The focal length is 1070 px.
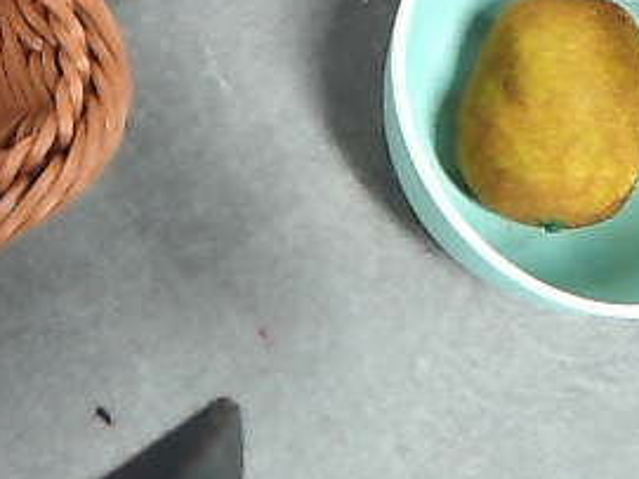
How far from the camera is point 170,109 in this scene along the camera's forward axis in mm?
302

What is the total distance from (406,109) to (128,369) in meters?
0.096

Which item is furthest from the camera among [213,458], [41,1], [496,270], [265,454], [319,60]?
[319,60]

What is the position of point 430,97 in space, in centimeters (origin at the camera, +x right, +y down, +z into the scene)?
(3.3, -4.3, 32.0)

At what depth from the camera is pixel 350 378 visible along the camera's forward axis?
0.297m

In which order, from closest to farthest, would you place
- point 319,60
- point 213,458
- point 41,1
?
point 213,458 → point 41,1 → point 319,60

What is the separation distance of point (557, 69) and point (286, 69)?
0.080 meters

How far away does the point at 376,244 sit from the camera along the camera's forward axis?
308 millimetres

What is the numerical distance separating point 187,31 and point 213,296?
0.248 feet

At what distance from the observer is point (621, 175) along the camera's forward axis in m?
0.284

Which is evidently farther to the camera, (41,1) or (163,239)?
(163,239)

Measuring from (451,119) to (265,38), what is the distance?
6.0 centimetres

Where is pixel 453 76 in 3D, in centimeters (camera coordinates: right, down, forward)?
(4.0, -5.0, 32.2)

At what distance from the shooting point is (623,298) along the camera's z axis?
0.917 feet

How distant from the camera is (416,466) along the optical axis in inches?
11.64

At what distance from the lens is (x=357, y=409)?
296 mm

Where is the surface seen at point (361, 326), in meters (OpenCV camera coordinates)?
(0.012, 0.024, 0.302)

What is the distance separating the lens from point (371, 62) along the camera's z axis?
321 mm

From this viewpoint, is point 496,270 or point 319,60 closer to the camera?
point 496,270

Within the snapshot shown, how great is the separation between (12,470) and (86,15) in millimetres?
110

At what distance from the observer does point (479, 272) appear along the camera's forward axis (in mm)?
275

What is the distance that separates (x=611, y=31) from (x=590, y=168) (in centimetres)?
4.1

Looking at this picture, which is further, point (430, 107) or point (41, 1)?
point (430, 107)
